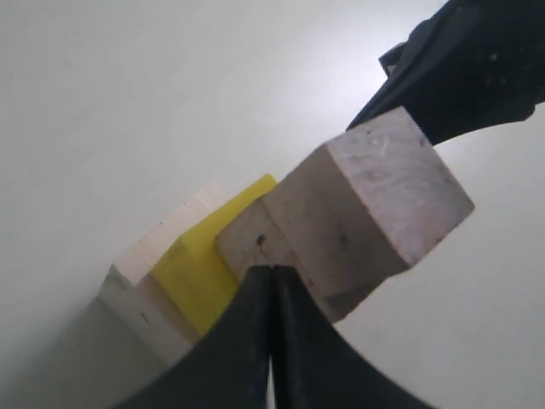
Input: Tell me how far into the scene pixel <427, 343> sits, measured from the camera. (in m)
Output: 0.384 m, roughly.
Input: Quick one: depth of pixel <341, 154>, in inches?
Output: Estimated at 4.7 in.
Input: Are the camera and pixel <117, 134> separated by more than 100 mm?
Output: yes
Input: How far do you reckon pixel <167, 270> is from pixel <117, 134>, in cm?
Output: Just about 17.9 cm.
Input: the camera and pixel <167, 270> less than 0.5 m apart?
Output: yes
